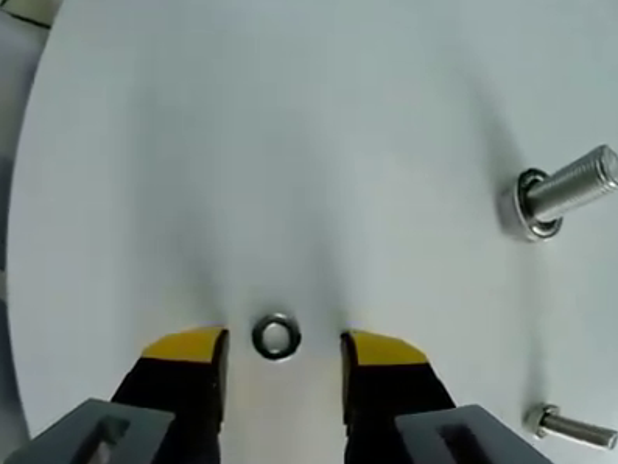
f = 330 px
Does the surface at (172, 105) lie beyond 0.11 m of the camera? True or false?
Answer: true
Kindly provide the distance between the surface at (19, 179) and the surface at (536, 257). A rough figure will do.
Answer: Around 28 cm, point to point.
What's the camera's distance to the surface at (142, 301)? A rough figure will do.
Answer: Close to 12 cm.
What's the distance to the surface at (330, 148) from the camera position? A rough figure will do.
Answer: About 14 cm from the camera.
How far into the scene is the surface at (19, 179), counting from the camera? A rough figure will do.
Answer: It's 13 cm away.
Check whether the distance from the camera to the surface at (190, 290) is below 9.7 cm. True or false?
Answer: false
